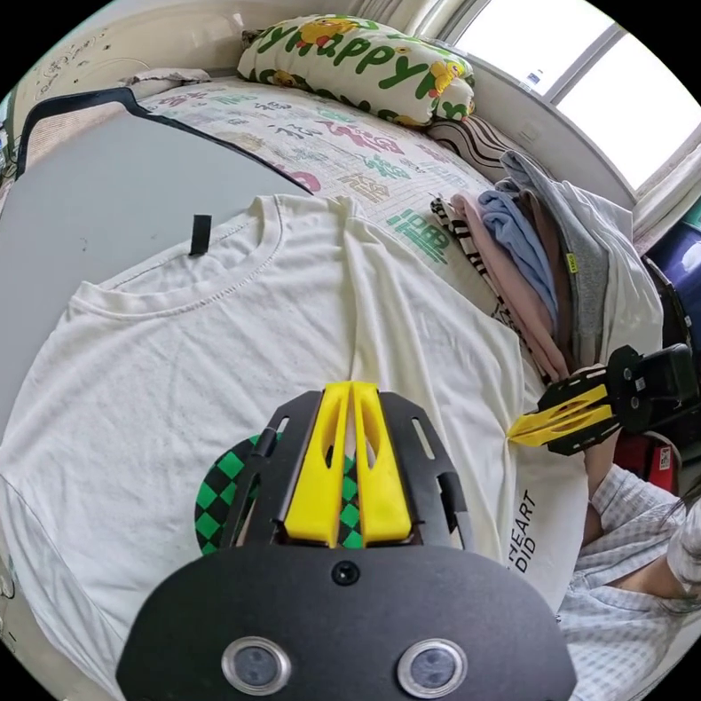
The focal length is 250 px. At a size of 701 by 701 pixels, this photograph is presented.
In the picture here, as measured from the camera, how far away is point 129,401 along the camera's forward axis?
0.115 m

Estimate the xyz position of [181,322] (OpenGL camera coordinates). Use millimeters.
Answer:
(-115, 22, -149)

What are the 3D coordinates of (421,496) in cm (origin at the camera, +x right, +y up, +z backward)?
(2.1, -4.2, -6.3)

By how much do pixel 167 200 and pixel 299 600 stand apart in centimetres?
33.3

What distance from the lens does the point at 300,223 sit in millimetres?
228

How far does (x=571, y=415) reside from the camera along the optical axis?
147 millimetres

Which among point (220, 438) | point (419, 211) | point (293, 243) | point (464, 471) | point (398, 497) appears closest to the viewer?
point (398, 497)

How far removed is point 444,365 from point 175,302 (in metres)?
0.211

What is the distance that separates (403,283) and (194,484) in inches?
8.72

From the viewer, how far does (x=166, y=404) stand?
12.4 centimetres

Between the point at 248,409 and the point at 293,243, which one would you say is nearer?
the point at 248,409

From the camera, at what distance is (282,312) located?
6.98 inches

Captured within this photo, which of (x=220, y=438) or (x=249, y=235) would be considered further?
(x=249, y=235)

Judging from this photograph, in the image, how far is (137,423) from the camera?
0.366 ft

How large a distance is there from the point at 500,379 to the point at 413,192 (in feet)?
1.109

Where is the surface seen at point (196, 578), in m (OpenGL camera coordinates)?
(-0.036, -0.051, -0.035)

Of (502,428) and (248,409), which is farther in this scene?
(502,428)

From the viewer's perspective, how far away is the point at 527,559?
148mm

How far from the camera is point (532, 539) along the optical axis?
0.159 meters

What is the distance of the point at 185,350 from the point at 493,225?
0.392 meters

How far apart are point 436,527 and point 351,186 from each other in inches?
15.46

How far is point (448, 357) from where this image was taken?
7.93 inches

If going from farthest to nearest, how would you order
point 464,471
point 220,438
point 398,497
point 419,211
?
1. point 419,211
2. point 464,471
3. point 220,438
4. point 398,497
